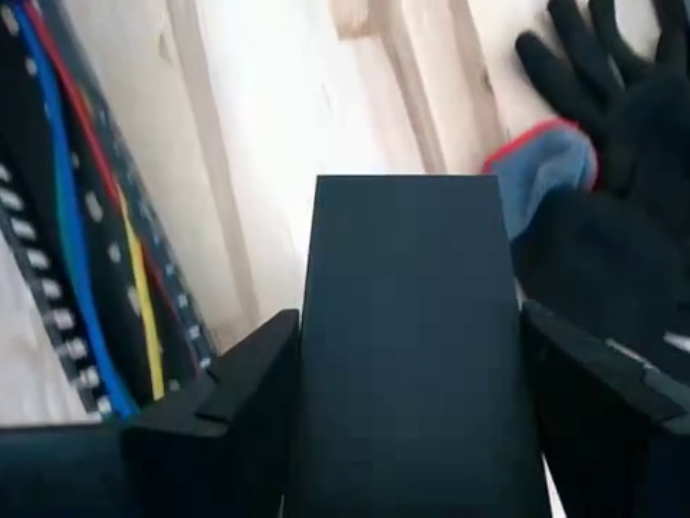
- I want to know how far the spot at (348, 138) is from the camera. Answer in inches.
- 10.4 inches
- Depth to the flat black bar located at (407, 346), please. Answer in inches.
- 3.8 inches
- The flat black bar located at (407, 346) to the spot at (500, 274), how far? Answer in inches.
- 1.1 inches
